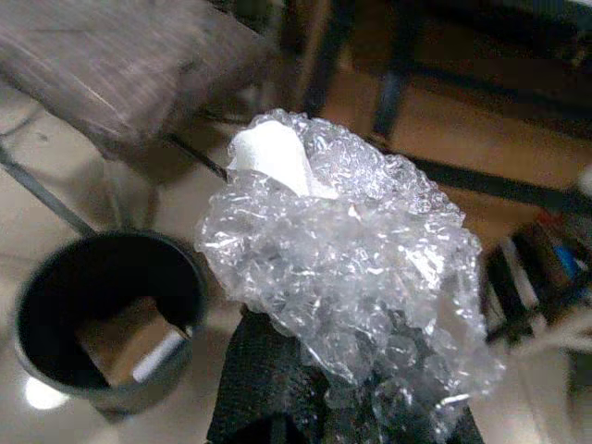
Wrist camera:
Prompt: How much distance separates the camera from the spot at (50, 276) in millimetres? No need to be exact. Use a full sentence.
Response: The spot at (50, 276) has a depth from the camera of 528 millimeters.

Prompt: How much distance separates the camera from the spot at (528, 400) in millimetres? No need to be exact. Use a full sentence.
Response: The spot at (528, 400) has a depth from the camera of 822 millimeters.

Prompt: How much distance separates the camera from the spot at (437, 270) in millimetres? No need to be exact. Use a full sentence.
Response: The spot at (437, 270) has a depth from the camera of 70 millimeters.

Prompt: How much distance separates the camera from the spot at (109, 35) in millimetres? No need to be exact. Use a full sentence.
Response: The spot at (109, 35) has a depth from the camera of 599 millimeters.

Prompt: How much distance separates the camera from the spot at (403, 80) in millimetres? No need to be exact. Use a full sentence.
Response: The spot at (403, 80) has a depth from the camera of 410 millimeters.

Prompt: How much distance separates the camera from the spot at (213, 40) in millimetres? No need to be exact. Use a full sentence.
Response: The spot at (213, 40) has a depth from the camera of 656 millimeters.

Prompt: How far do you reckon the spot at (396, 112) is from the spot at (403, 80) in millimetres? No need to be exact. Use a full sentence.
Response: Measured point to point, the spot at (396, 112) and the spot at (403, 80) are 34 millimeters apart.

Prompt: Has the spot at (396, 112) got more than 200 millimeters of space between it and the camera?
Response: Yep.

